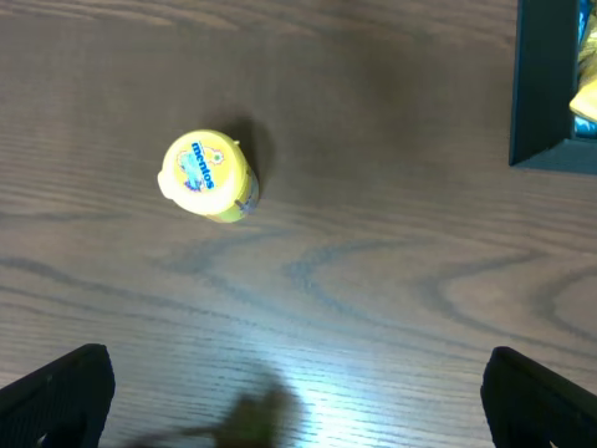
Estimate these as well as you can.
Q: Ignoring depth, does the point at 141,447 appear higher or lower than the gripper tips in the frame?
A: Lower
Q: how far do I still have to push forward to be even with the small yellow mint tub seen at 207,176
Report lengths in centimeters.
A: Around 17.8 cm
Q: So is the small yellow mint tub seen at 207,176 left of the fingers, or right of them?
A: Left
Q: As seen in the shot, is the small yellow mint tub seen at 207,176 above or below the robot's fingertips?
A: Above
